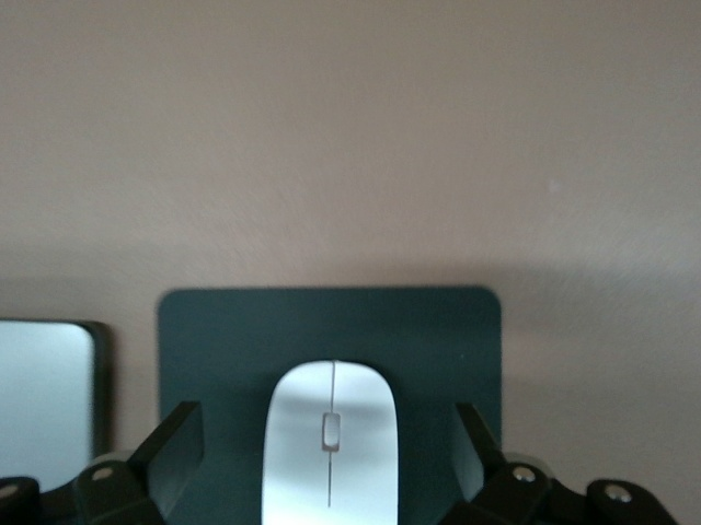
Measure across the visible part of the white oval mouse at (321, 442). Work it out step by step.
Real size ≈ 5.7 cm
Endpoints: (265, 442), (397, 442)
Size in the image = 397 − 265 = 132 px
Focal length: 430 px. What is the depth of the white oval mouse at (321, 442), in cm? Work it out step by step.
Depth = focal length × real size / size in the image = 430 × 5.7 / 132 = 18.6 cm
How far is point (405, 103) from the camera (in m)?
0.20
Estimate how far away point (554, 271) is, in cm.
19.8
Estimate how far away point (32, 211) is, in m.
0.21
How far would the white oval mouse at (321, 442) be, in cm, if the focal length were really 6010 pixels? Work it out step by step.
Depth = focal length × real size / size in the image = 6010 × 5.7 / 132 = 259.5 cm
